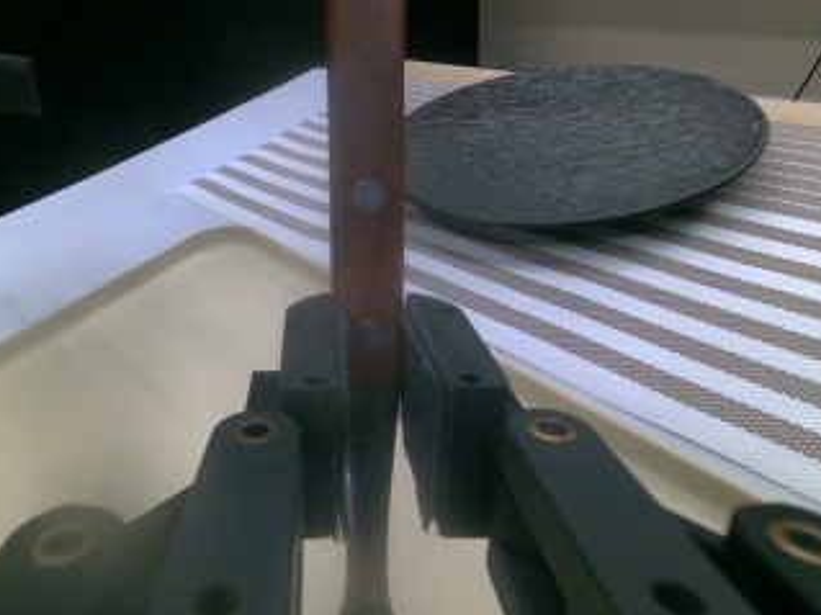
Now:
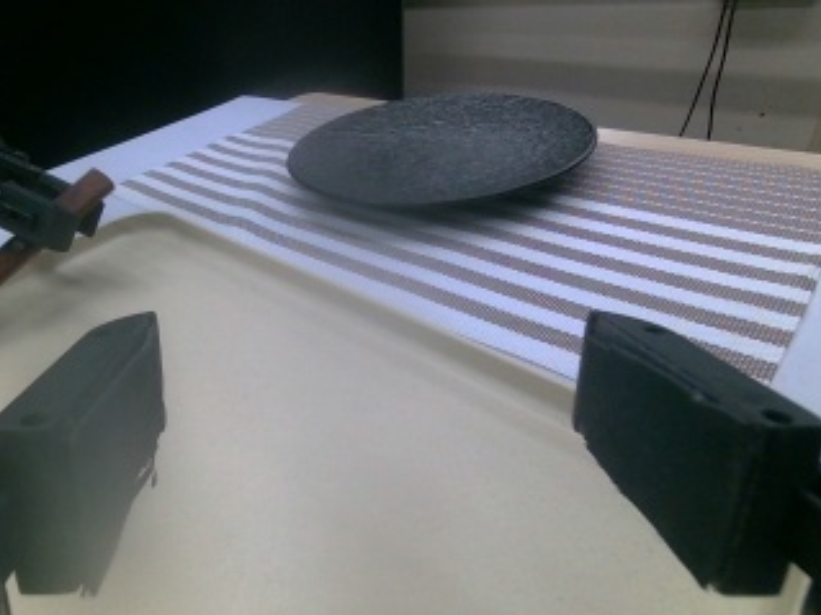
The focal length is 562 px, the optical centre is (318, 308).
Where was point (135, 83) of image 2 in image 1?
[198, 55]
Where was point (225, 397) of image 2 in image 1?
hidden
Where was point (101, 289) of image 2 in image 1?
[184, 323]
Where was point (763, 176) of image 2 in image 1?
out of view
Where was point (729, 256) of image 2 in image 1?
out of view
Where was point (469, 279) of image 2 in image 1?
[616, 323]
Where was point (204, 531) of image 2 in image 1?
out of view
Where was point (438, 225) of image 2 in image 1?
[566, 243]
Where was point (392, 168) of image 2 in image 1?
[501, 166]
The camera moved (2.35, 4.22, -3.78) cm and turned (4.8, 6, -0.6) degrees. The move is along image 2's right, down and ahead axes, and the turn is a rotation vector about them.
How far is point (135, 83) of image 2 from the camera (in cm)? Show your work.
Same point in image 1: (198, 55)
Lens distortion: small
Corrected for the turn = (198, 55) rotated by (-4.8, -6, 0.6) degrees = (142, 102)
Disparity in y = 102 - 83 = 19 px
Pixels from centre = 102 - 308 = -206 px
Depth = (focal length * move down - pixels from centre * move ahead) / disparity = (562 * 4.22 - (-206) * (-3.78)) / 19 = (2371.64 - 778.68) / 19 = 1592.96 / 19 = 83.8 cm
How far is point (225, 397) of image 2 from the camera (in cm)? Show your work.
Same point in image 1: hidden, so can't triangulate
Estimated depth ≈ 23.3 cm
